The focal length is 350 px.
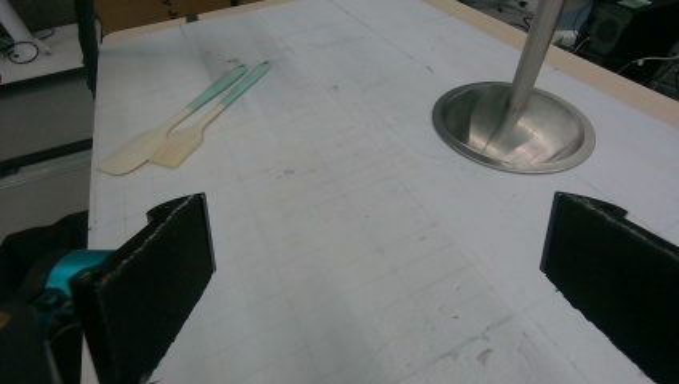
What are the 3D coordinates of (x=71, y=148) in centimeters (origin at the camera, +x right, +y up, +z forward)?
(-104.9, 17.0, 135.1)

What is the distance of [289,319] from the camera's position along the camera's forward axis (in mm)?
213

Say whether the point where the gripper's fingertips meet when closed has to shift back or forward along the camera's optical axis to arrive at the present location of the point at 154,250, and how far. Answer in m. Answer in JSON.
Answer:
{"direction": "back", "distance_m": 0.044}

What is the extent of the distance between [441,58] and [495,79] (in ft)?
0.249

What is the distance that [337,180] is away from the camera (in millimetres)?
296

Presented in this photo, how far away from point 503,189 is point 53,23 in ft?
9.367

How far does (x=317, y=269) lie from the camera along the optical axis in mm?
236

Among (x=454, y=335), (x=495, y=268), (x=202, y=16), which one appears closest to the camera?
(x=454, y=335)

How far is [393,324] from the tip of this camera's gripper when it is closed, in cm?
12.2

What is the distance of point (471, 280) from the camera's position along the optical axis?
225mm

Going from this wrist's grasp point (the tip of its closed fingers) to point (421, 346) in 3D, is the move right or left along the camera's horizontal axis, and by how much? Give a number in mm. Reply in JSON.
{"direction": "right", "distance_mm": 38}

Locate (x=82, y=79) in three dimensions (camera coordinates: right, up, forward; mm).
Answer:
(-1310, 573, 1761)

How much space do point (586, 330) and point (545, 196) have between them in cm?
10.7

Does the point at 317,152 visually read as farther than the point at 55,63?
No

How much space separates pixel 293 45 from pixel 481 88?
261 mm

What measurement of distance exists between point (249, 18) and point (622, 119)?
0.522 m

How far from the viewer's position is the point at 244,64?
1.454ft

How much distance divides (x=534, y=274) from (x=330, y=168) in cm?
17.3

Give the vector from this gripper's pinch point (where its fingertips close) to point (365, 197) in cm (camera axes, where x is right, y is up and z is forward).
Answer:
(1.2, 0.2, 16.7)

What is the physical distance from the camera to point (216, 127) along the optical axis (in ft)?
1.172

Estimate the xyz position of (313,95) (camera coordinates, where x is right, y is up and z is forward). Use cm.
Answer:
(-2.9, 10.8, 39.1)

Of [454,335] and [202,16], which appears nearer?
[454,335]

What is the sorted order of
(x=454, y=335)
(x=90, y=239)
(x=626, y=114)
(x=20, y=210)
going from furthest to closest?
(x=20, y=210)
(x=626, y=114)
(x=90, y=239)
(x=454, y=335)

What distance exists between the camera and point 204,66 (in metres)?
0.455

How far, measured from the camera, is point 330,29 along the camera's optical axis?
516 millimetres

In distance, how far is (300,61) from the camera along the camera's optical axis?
44.9 cm

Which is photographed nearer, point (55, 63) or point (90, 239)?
point (90, 239)
